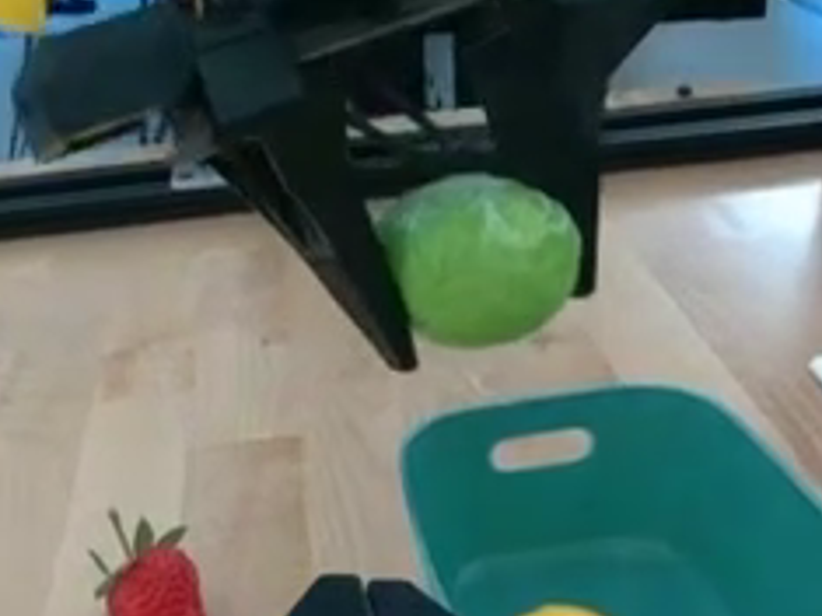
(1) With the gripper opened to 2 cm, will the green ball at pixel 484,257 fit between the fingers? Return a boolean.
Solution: False
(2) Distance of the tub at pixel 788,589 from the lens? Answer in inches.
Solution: 12.2
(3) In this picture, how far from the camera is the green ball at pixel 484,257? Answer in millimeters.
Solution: 264
